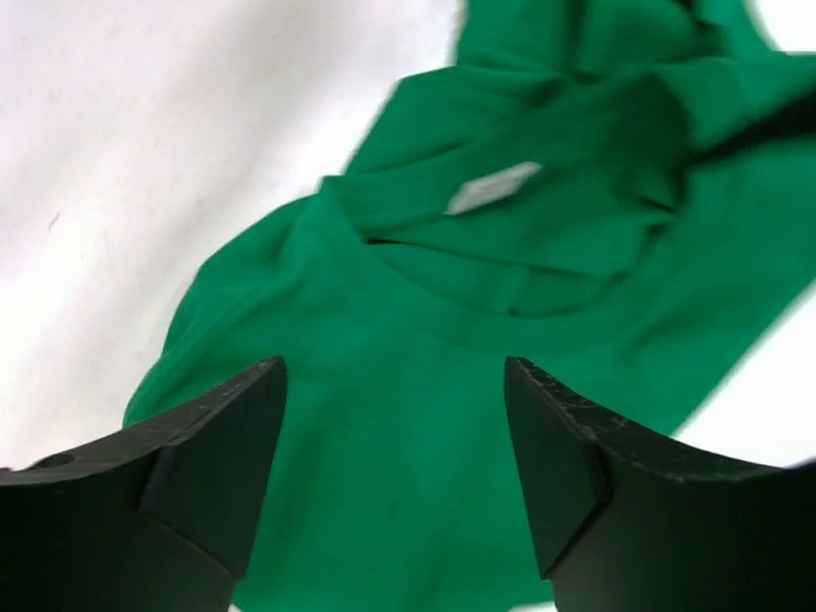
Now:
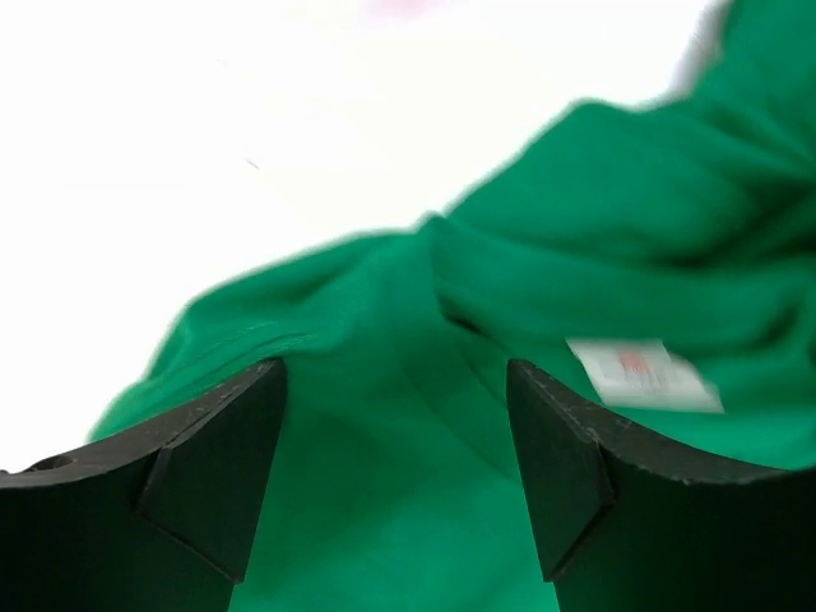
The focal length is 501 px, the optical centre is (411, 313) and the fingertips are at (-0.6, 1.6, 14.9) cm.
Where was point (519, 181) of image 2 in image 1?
[380, 138]
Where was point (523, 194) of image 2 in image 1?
[384, 144]
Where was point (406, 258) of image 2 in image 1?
[323, 209]
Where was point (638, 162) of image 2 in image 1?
[445, 101]
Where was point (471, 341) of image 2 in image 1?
[388, 251]
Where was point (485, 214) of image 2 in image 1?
[366, 164]
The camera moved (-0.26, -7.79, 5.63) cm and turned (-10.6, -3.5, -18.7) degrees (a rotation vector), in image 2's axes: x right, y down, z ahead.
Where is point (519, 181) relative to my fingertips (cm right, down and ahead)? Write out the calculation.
Match in image 1: (380, 138)
Lens distortion: small
With the camera's turn undone = (380, 138) rotated by (10.6, 3.5, 18.7) degrees = (488, 31)
Shift in y = 31 − 181 = -150 px
Pixels from centre = 31 − 313 = -282 px
Depth = (focal length × move down − pixels from centre × move ahead) ÷ shift = (501 × (-7.79) − (-282) × 5.63) ÷ (-150) = (-3902.79 − (-1587.66)) ÷ (-150) = -2315.13 ÷ (-150) = 15.4 cm
Right of the camera = (x − centre x) × depth ÷ focal length = (519 − 411) × 15.4 ÷ 501 = 3.3 cm
Down from the camera = (y − centre y) × depth ÷ focal length = (181 − 313) × 15.4 ÷ 501 = -4.1 cm
Offset = (right, down, depth) − fingertips = (3.3, -4.1, 15.4) − (-0.6, 1.6, 14.9) = (3.9, -5.7, 0.5) cm
Between the fingers? no
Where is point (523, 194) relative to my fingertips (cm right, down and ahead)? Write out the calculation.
Match in image 1: (384, 144)
Lens distortion: small
With the camera's turn undone = (384, 144) rotated by (10.6, 3.5, 18.7) degrees = (490, 39)
Shift in y = 39 − 194 = -155 px
Pixels from centre = 39 − 313 = -274 px
Depth = (focal length × move down − pixels from centre × move ahead) ÷ shift = (501 × (-7.79) − (-274) × 5.63) ÷ (-155) = (-3902.79 − (-1542.62)) ÷ (-155) = -2360.17 ÷ (-155) = 15.2 cm
Right of the camera = (x − centre x) × depth ÷ focal length = (523 − 411) × 15.2 ÷ 501 = 3.4 cm
Down from the camera = (y − centre y) × depth ÷ focal length = (194 − 313) × 15.2 ÷ 501 = -3.6 cm
Offset = (right, down, depth) − fingertips = (3.4, -3.6, 15.2) − (-0.6, 1.6, 14.9) = (4.0, -5.2, 0.3) cm
Between the fingers? no
